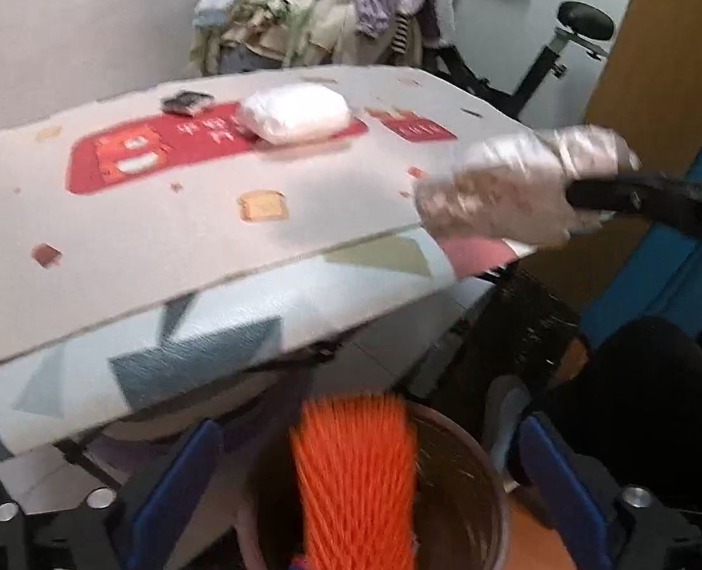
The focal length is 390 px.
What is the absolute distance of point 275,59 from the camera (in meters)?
0.890

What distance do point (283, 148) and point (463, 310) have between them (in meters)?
0.712

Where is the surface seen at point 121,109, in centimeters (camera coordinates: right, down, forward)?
(-35.2, -27.2, 47.7)

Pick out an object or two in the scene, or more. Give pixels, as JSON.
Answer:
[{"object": "orange foam net", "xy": [355, 514]}]

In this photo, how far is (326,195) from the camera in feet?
1.171

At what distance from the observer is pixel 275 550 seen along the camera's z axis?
376mm

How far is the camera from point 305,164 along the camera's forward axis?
1.296 feet

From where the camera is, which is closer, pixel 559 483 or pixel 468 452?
pixel 559 483

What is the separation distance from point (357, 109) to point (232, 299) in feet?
1.296

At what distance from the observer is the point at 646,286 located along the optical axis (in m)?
0.685

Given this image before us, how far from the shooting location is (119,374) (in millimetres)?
208

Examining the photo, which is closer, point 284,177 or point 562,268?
point 284,177

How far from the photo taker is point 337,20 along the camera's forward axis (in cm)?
82.5

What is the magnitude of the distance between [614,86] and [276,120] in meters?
0.823

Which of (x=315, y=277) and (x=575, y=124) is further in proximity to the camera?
(x=575, y=124)

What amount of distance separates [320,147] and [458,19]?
145.9cm

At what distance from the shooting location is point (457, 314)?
0.968 meters

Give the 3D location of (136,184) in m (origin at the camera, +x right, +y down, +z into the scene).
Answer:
(-0.214, -0.102, 0.338)
